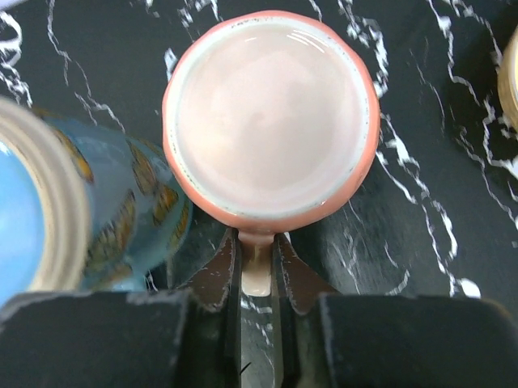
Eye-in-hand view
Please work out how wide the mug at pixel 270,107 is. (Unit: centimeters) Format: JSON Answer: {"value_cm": 7.9}
